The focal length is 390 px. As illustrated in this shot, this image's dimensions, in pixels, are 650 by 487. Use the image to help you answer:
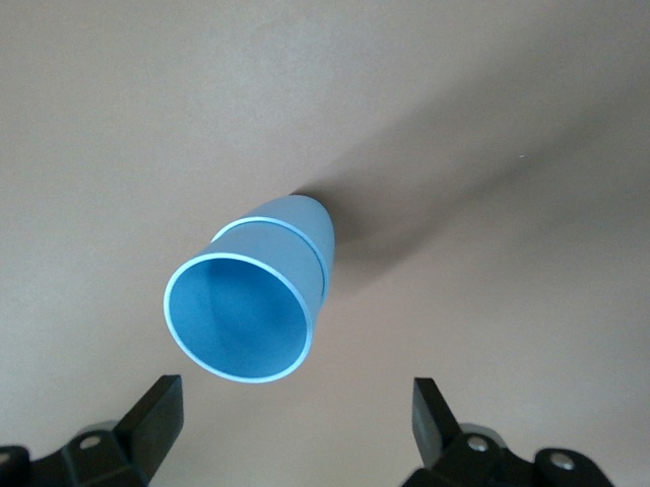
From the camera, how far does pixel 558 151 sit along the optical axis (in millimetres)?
285

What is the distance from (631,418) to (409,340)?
0.218 metres

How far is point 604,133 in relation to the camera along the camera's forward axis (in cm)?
27.6

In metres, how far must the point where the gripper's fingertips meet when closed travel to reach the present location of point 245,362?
0.064

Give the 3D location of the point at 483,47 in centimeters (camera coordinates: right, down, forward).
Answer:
(10.7, -13.6, 26.7)

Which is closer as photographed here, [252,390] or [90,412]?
[252,390]

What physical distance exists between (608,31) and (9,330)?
2.018 ft

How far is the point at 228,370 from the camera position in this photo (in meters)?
0.210

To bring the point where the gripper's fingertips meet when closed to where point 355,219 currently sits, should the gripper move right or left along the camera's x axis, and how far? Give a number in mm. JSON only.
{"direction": "right", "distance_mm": 34}

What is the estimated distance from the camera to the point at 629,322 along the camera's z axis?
12.86 inches

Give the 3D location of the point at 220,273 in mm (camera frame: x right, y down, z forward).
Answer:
(-66, 18, 244)

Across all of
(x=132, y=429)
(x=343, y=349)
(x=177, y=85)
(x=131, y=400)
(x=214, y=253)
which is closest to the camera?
(x=132, y=429)

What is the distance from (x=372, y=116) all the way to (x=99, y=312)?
339mm

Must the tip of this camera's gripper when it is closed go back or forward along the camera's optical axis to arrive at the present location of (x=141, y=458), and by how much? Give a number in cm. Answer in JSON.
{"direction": "back", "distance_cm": 4.7}

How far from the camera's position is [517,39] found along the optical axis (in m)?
0.262

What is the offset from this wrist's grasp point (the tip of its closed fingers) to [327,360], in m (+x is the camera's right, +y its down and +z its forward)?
(0.011, 0.054, 0.224)

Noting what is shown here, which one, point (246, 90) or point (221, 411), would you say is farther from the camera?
point (221, 411)

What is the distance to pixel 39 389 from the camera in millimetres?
465

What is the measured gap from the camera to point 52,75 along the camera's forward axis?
1.044ft

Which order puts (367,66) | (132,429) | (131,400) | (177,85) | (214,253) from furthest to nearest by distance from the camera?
(131,400) → (177,85) → (367,66) → (214,253) → (132,429)

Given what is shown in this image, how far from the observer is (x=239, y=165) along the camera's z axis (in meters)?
0.325

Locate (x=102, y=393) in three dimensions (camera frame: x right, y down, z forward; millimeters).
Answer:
(-262, 172, 452)

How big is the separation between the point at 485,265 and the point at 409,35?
18.8cm

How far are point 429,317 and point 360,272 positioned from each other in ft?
0.246

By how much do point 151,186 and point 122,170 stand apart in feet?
0.094

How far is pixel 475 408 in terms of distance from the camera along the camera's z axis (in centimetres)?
38.4
